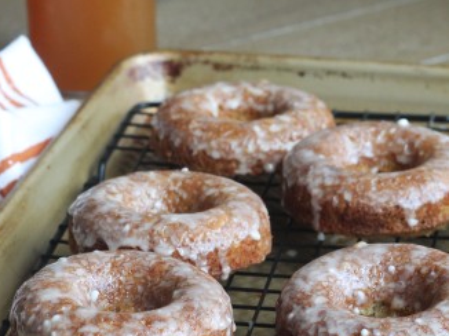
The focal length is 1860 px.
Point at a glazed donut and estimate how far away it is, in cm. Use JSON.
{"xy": [121, 320], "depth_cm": 66.9}
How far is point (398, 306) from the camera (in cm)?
71.4
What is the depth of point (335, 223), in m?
0.785
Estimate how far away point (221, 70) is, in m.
0.934
